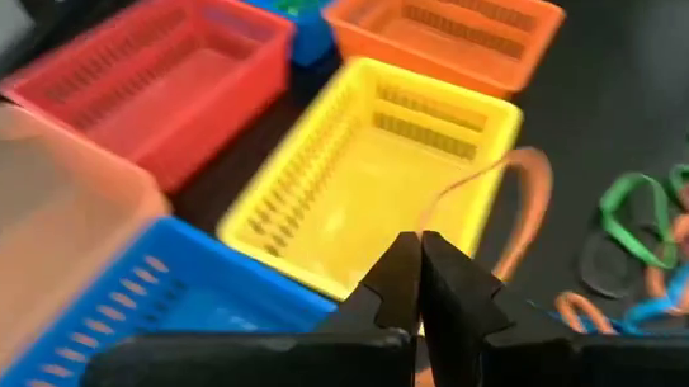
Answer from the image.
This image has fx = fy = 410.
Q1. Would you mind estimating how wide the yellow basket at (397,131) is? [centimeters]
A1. roughly 9.7 cm

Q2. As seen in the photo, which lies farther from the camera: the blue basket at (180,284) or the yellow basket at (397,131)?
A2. the yellow basket

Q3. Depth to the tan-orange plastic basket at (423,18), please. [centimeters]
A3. roughly 37.8 cm

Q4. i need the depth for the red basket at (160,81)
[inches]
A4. roughly 13.0 in

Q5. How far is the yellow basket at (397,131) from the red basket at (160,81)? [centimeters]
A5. roughly 19.8 cm

